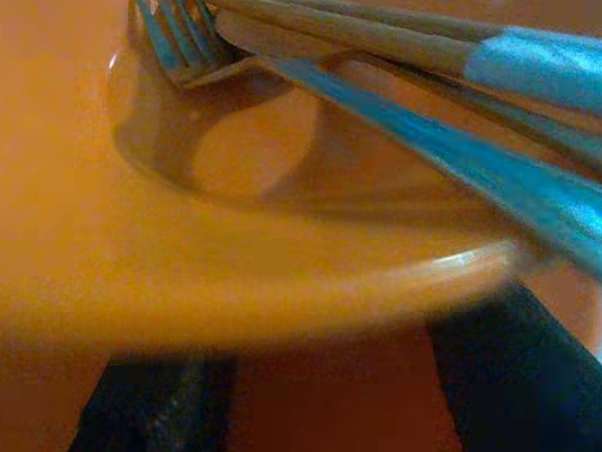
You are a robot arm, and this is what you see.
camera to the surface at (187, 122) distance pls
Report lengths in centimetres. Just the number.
12.6
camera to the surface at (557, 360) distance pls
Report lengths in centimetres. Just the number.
5.8
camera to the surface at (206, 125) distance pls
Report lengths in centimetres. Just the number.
12.7
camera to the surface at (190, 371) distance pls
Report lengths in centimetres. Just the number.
6.3
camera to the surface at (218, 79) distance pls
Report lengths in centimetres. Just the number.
12.7
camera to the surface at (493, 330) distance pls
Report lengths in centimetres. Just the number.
6.5
